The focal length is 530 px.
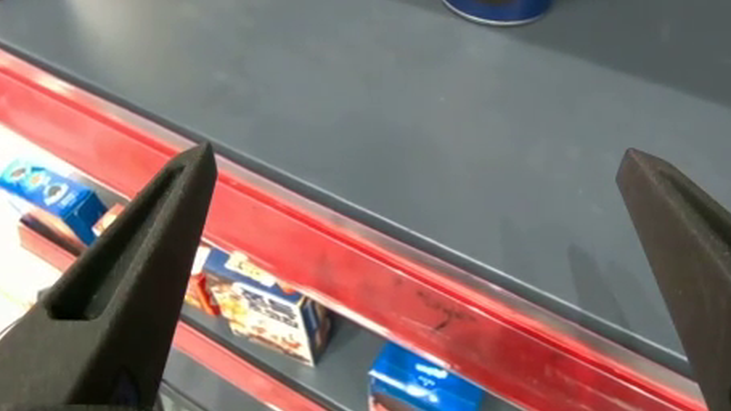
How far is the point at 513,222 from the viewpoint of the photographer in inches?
7.98

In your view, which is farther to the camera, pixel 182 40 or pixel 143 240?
pixel 182 40

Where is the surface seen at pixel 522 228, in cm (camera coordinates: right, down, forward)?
(6.1, 0.9, 20.1)

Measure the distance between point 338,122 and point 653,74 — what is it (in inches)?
6.01

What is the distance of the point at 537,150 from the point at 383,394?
0.971ft

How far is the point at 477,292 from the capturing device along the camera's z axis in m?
0.188

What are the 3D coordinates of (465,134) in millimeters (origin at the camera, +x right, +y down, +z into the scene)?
(44, -31, 228)

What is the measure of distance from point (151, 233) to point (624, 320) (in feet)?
0.518

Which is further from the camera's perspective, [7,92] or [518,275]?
[7,92]

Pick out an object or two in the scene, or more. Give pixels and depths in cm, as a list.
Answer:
- shelf board (354, 84): 24.5 cm

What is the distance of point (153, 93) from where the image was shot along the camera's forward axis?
0.244 meters

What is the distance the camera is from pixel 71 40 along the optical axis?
0.875 feet

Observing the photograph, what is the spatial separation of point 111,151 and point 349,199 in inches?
4.88

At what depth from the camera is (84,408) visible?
2.46 inches

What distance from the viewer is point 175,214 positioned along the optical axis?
0.099 meters

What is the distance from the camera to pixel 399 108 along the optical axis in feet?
0.775

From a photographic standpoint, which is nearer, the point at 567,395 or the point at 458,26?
the point at 567,395

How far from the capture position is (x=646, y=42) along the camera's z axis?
10.07 inches
